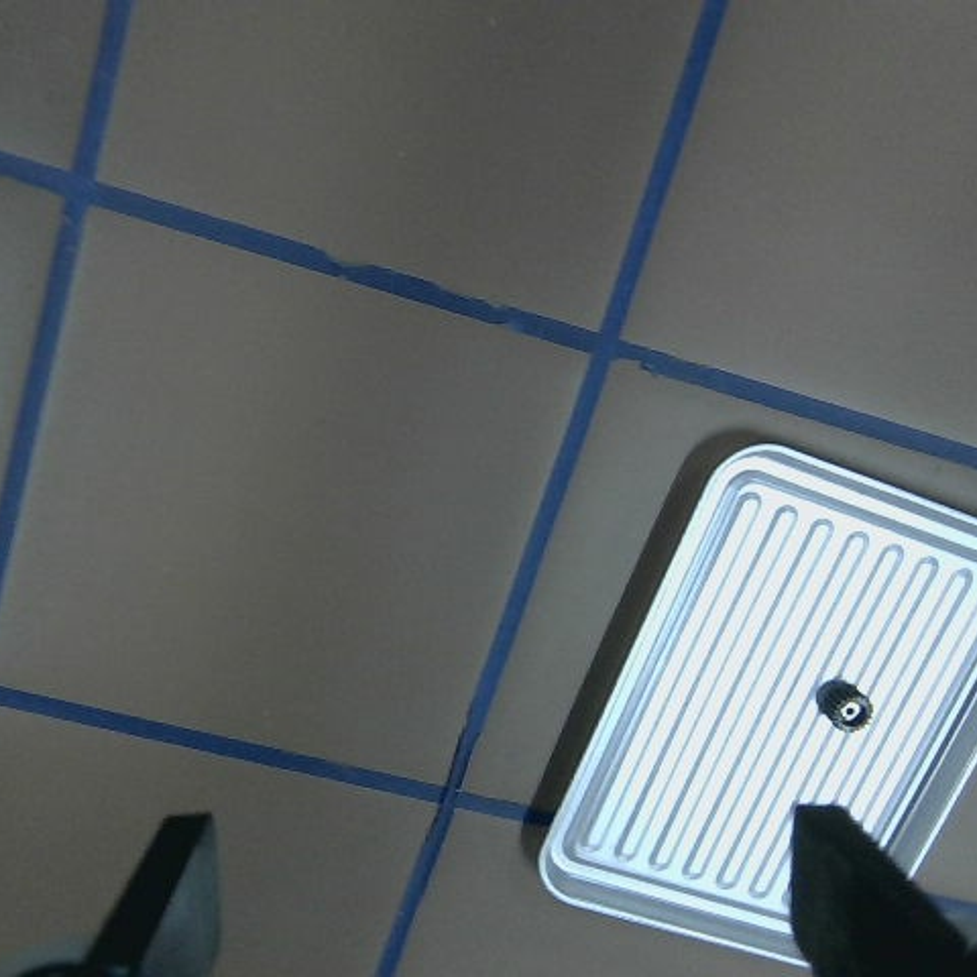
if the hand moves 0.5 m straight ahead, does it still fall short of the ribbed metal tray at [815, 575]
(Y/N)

N

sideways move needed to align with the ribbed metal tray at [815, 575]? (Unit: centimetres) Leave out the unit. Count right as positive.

+17.6

